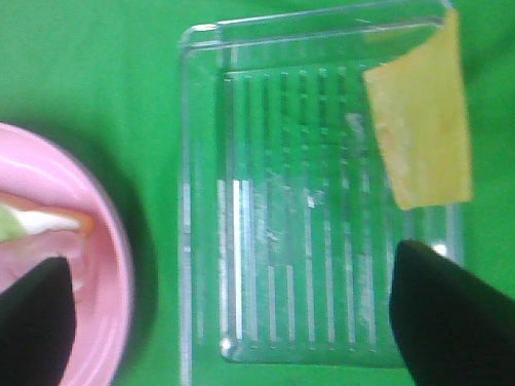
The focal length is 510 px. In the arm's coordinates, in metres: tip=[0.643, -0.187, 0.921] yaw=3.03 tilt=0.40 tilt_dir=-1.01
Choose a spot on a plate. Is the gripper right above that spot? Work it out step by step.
Plate: pixel (2, 156)
Spot straight below the gripper: (295, 190)
Error right in the picture ≈ -0.189 m
Error up in the picture ≈ 0.016 m
Picture right, in the arm's axes = (cos(yaw), sin(yaw)) = (cos(3.03), sin(3.03)) = (-0.994, 0.111)
Picture up, in the arm's axes = (-sin(yaw), cos(yaw)) = (-0.111, -0.994)
Move = error right * picture right + error up * picture up = -0.189 * (-0.994, 0.111) + 0.016 * (-0.111, -0.994) = (0.186, -0.037) m
Goal = tip + move = (0.643, -0.187) + (0.186, -0.037) = (0.829, -0.224) m
Distance to move = sqrt(0.186^2 + (-0.037)^2) = 0.190 m
Lined up (within 0.02 m)? 0.190 >= 0.02, so no
